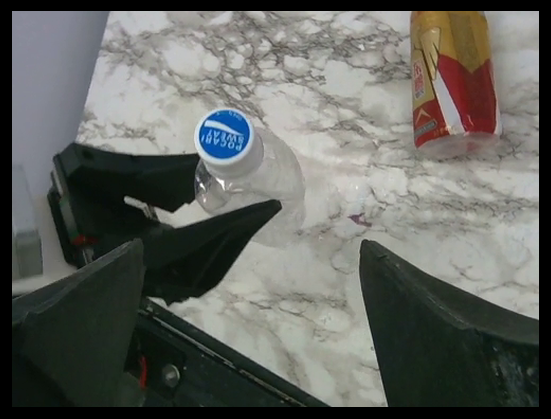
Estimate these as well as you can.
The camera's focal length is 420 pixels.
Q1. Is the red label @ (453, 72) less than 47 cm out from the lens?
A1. Yes

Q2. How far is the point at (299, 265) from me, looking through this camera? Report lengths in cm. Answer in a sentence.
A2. In camera coordinates, the point at (299, 265) has a depth of 49.9 cm.

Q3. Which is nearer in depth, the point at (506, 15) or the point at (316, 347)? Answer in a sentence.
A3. Between the point at (506, 15) and the point at (316, 347), the one closer to the camera is the point at (506, 15).

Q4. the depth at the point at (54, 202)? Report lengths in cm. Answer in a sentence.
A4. The picture puts the point at (54, 202) at a depth of 23.1 cm.

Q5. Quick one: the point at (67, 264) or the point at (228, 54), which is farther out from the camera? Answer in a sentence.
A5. Of the two, the point at (228, 54) and the point at (67, 264), the farther is the point at (228, 54).

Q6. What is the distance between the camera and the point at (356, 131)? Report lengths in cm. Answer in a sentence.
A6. In this image, the depth of the point at (356, 131) is roughly 47.3 cm.

